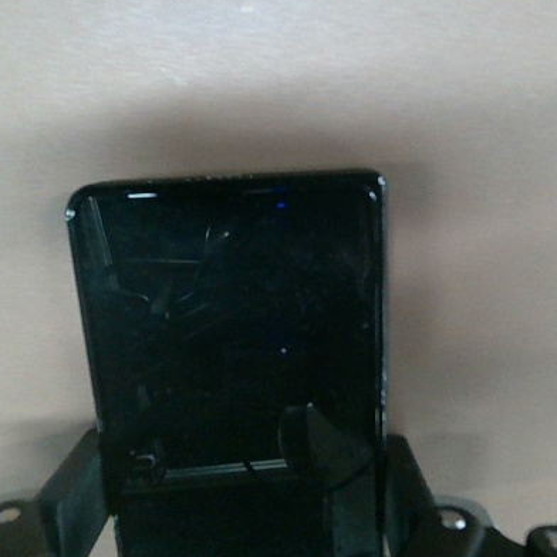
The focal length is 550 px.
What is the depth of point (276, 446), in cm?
13.0
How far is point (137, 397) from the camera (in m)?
0.127
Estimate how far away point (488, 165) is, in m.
0.125
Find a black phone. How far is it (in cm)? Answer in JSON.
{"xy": [232, 291], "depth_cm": 12.1}
